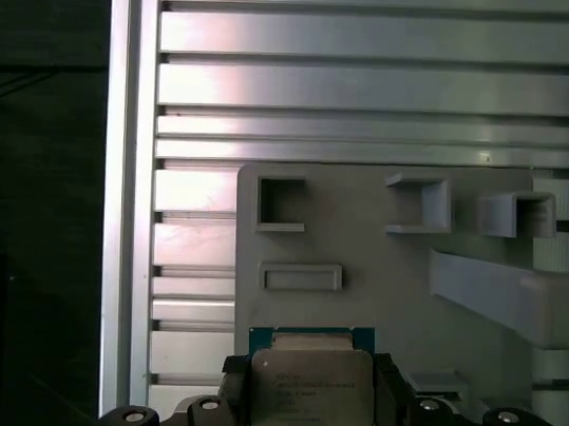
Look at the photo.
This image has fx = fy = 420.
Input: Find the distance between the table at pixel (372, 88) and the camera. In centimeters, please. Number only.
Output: 31
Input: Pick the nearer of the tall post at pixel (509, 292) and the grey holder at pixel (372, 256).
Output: tall post
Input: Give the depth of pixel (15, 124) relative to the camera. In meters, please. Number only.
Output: 1.17
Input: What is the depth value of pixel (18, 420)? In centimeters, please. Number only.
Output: 114
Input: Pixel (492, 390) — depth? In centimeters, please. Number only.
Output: 30
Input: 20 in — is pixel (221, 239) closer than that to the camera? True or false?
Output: true
